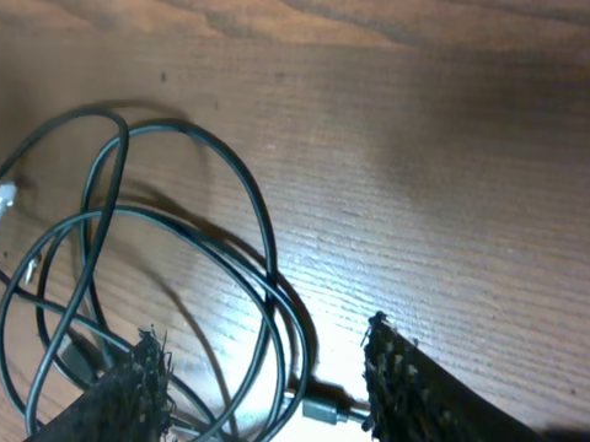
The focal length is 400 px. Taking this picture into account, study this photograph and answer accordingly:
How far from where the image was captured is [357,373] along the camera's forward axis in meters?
0.20

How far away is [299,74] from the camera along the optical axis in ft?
0.64

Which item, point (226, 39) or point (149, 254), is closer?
point (226, 39)

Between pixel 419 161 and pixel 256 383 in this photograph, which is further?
pixel 256 383

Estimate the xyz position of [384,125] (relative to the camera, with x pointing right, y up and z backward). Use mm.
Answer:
(40, 44, -187)

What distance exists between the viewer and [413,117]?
0.18 metres

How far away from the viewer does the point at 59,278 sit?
9.97 inches

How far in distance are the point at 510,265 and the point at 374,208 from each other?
0.06 meters

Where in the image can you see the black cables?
[263, 233]

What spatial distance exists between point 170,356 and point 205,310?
4.0 cm

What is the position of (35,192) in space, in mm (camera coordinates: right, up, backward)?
(-177, 20, -253)

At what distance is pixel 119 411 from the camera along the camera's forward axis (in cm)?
6.3

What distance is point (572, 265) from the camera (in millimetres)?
171

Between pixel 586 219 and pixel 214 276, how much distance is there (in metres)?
0.17

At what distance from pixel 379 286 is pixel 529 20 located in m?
0.13

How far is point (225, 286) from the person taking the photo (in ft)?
0.71

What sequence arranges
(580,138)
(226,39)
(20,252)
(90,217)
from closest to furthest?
(580,138) → (226,39) → (90,217) → (20,252)

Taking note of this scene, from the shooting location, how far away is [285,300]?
0.20 m
